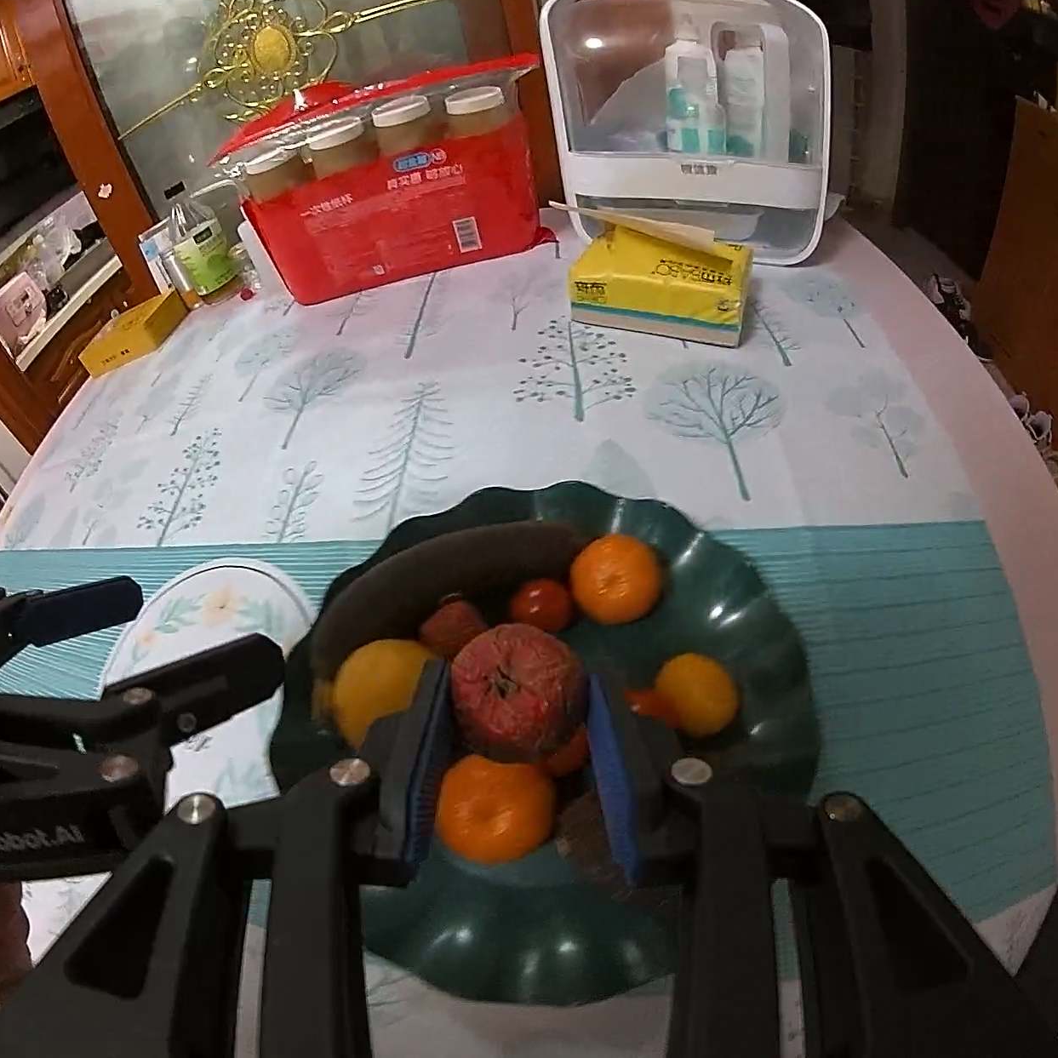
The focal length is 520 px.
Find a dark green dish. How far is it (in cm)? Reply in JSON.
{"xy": [523, 933], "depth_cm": 16.1}
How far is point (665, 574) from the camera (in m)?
0.240
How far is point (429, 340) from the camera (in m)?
0.416
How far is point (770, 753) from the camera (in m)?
0.178
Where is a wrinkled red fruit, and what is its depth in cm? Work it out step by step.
Pixel: (517, 687)
Opposite edges: (518, 624), (518, 760)
Size in pixels = 760 - 624 = 136 px
True size ≈ 3.1 cm
Depth = focal length * true size / size in pixels = 520 * 3.1 / 136 = 11.9 cm
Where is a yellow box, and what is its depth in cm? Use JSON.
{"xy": [683, 287], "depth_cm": 32.7}
